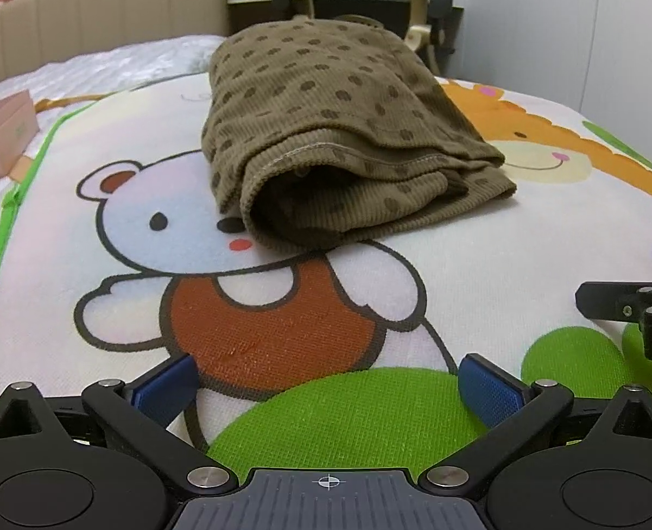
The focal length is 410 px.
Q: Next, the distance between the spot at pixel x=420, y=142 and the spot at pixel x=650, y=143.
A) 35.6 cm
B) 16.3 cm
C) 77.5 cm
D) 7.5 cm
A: C)
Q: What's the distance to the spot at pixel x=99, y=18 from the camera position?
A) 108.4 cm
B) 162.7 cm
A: A)
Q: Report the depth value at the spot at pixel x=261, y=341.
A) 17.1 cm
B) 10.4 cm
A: A)
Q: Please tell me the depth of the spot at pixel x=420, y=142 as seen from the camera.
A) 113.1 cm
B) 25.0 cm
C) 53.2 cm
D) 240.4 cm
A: B)
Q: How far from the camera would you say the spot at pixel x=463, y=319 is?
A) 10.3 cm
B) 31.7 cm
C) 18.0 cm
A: C)
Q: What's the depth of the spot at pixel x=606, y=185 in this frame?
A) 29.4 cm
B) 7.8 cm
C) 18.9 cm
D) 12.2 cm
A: A)
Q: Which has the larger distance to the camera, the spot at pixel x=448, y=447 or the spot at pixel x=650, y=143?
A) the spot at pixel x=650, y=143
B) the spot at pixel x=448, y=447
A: A)
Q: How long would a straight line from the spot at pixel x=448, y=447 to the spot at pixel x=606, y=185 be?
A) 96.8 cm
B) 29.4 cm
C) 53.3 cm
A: B)
